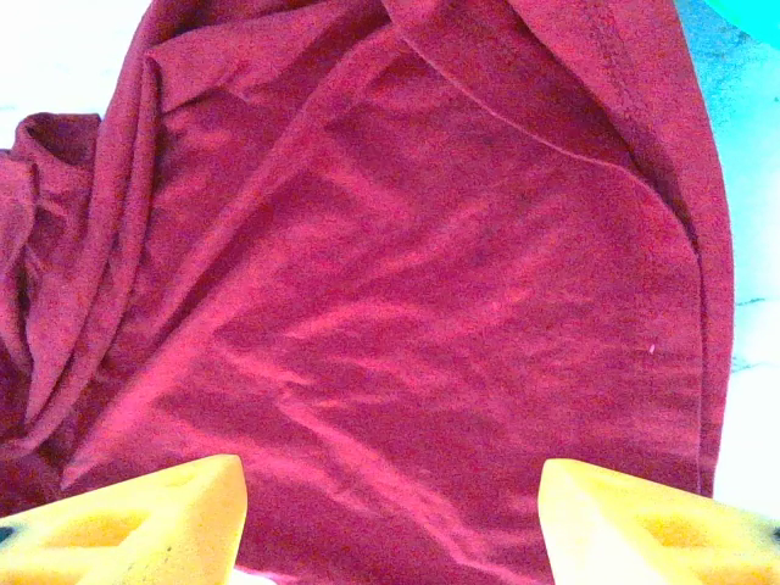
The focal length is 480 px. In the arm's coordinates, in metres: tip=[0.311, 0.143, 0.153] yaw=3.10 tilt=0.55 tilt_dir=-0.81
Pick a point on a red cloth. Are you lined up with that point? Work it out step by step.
Red cloth: pixel (394, 252)
Going straight down, the gripper lands at: (518, 359)
Gap right in the image ≈ -0.061 m
Gap up in the image ≈ 0.050 m
Image right, in the arm's axes = (cos(yaw), sin(yaw)) = (cos(3.10), sin(3.10)) = (-0.999, 0.042)
Image up, in the arm's axes = (-sin(yaw), cos(yaw)) = (-0.042, -0.999)
Move = gap right × image right + gap up × image up = -0.061 × (-0.999, 0.042) + 0.050 × (-0.042, -0.999) = (0.059, -0.053) m
Target = tip + move = (0.311, 0.143) + (0.059, -0.053) = (0.370, 0.090) m
Distance to move = √(0.059² + (-0.053)²) = 0.079 m
Lined up (within 0.02 m)? 0.079 ≥ 0.02, so no
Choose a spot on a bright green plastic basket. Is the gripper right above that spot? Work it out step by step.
Bright green plastic basket: pixel (762, 21)
Going straight down, the gripper lands at: (518, 359)
Gap right in the image ≈ 0.066 m
Gap up in the image ≈ 0.096 m
Image right, in the arm's axes = (cos(yaw), sin(yaw)) = (cos(3.10), sin(3.10)) = (-0.999, 0.042)
Image up, in the arm's axes = (-sin(yaw), cos(yaw)) = (-0.042, -0.999)
Move = gap right × image right + gap up × image up = 0.066 × (-0.999, 0.042) + 0.096 × (-0.042, -0.999) = (-0.070, -0.093) m
Target = tip + move = (0.311, 0.143) + (-0.070, -0.093) = (0.241, 0.050) m
Distance to move = √((-0.070)² + (-0.093)²) = 0.116 m
Lined up (within 0.02 m)? 0.116 ≥ 0.02, so no
